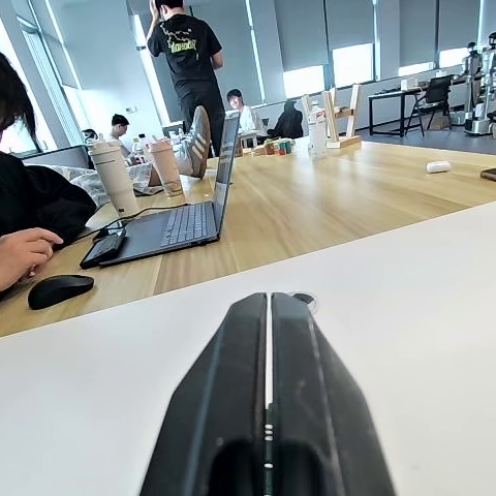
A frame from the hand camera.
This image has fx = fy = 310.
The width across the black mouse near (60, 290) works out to 44 mm.
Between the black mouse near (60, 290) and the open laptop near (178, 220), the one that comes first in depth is the black mouse.
